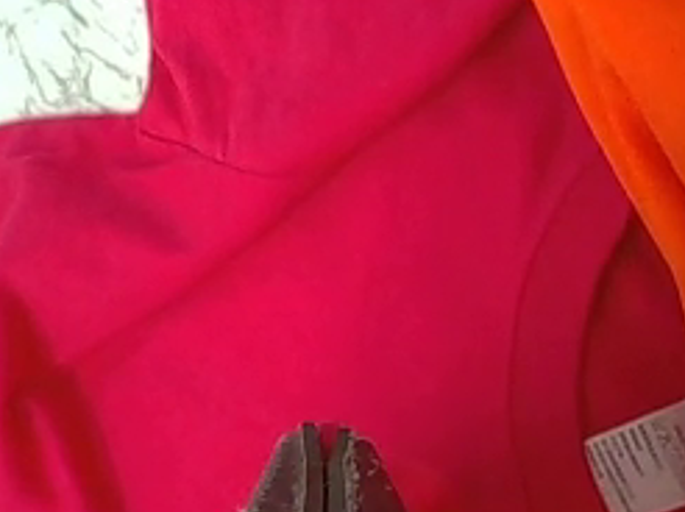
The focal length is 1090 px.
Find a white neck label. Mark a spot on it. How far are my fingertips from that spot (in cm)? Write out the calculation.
Where the fingertips would meet: at (329, 463), depth ≈ 14.9 cm
White neck label: at (655, 460), depth ≈ 27.6 cm
Ahead = object depth − fingertip depth = 27.6 − 14.9 = 12.7 cm
Right of the fingertips ≈ 8.1 cm
Down from the fingertips ≈ 1.7 cm
Distance = √(ahead² + right² + down²) = √(12.7² + 8.1² + 1.7²) = 15.2 cm
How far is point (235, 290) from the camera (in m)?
0.339
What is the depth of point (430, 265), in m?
0.306
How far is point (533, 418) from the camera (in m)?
0.292
